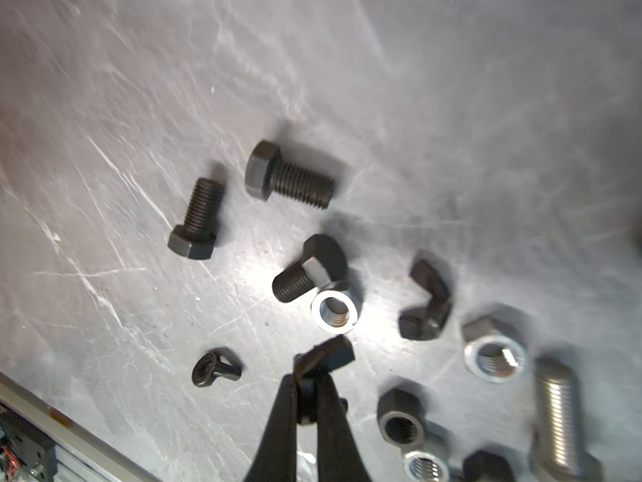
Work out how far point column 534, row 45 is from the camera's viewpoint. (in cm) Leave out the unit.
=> 10.3
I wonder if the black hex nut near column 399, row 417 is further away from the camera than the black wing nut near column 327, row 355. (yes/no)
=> yes
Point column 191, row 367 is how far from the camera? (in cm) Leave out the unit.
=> 20.0
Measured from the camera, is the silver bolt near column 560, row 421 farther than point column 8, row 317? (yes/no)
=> no
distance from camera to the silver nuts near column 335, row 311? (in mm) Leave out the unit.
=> 147
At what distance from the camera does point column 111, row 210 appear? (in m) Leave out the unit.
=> 0.182
